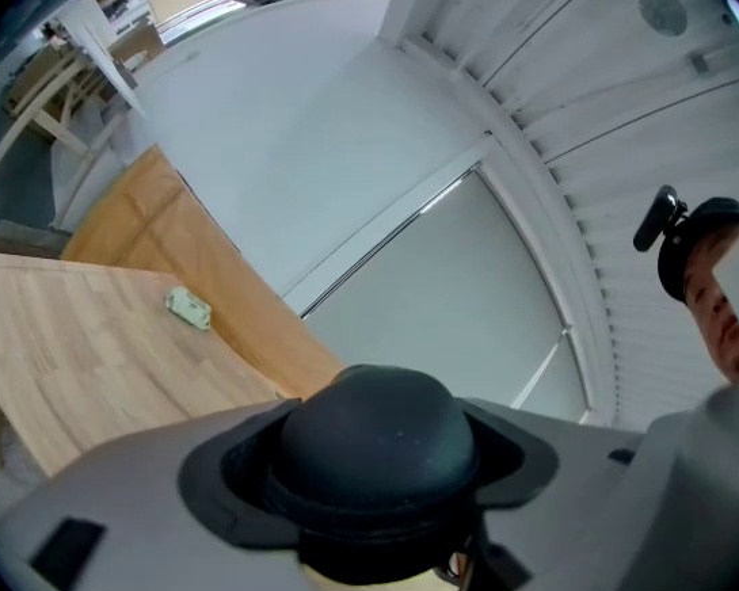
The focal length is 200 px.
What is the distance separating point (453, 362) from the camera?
118.9cm

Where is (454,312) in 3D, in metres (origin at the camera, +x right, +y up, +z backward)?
(0.522, -0.102, -1.191)

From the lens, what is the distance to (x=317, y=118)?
84.0 centimetres

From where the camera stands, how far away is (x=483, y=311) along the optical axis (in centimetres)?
124.8

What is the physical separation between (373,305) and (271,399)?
647mm

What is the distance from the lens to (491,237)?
50.46 inches

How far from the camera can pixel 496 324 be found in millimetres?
1280

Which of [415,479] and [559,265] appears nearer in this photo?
[415,479]

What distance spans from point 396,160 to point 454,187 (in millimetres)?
527

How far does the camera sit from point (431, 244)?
1160 millimetres

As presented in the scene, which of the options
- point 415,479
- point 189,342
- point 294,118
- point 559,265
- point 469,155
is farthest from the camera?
point 559,265

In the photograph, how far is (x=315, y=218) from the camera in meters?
0.836

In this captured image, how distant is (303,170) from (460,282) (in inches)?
41.75

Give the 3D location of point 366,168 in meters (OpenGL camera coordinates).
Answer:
(-0.014, 0.605, -0.890)

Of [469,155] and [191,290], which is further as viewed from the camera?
[469,155]

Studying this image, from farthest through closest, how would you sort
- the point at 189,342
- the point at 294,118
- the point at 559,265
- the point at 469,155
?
the point at 559,265 > the point at 469,155 > the point at 294,118 > the point at 189,342

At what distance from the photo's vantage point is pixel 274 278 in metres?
0.797

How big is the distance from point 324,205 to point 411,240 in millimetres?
524

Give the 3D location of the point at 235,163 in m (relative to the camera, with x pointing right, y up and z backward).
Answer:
(-0.615, 0.610, -0.752)

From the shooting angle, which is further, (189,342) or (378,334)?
(378,334)

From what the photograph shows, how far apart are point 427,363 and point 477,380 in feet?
1.472

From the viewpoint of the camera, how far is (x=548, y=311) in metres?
1.442

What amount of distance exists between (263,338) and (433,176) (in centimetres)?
111.2
